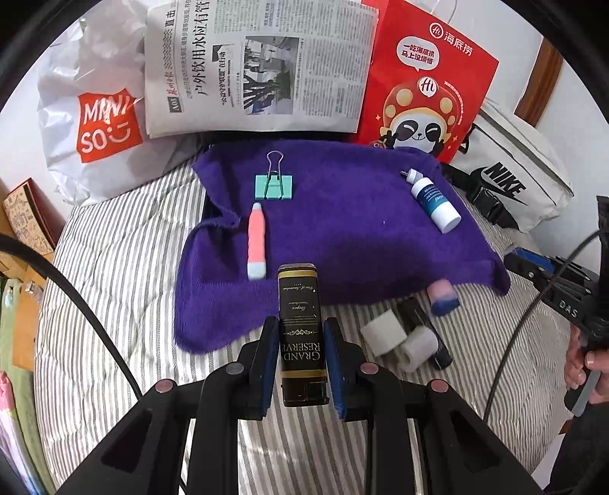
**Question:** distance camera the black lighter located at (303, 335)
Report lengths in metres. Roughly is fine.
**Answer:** 0.12 m

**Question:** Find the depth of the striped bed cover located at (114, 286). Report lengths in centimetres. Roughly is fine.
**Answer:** 18 cm

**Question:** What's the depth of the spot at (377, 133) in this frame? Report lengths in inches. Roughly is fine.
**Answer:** 12 in

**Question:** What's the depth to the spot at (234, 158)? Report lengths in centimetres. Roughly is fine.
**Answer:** 26 cm

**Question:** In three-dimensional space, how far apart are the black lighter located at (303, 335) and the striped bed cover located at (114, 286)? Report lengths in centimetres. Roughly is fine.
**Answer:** 20 cm

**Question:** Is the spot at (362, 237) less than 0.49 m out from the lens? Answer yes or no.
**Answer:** yes

